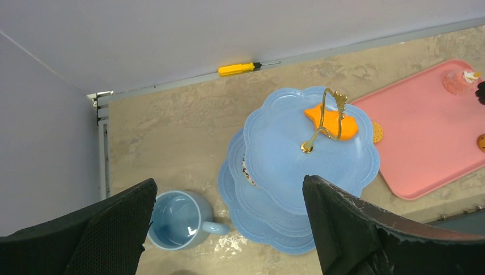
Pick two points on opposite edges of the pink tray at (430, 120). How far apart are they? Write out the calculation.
Actual size ~ 22.9 cm
Edges: (408, 78), (452, 180)
Apparent size = sqrt((452 - 408)**2 + (180 - 78)**2) = 111 px
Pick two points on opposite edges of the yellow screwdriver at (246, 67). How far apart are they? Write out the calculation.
Actual size ~ 14.9 cm
Edges: (218, 72), (280, 62)
Apparent size = sqrt((280 - 218)**2 + (72 - 62)**2) = 63 px
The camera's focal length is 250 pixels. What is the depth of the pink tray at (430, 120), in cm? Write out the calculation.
Depth = focal length * actual size / apparent size = 250 * 22.9 / 111 = 51.6 cm
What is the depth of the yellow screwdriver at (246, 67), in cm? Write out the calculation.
Depth = focal length * actual size / apparent size = 250 * 14.9 / 63 = 59.1 cm
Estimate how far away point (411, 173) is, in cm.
47.5
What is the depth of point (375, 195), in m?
0.468
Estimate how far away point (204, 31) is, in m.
0.465
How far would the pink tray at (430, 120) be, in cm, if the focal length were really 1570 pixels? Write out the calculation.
Depth = focal length * actual size / apparent size = 1570 * 22.9 / 111 = 323.9 cm
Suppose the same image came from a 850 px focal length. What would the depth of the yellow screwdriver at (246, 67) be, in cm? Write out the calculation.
Depth = focal length * actual size / apparent size = 850 * 14.9 / 63 = 201.0 cm
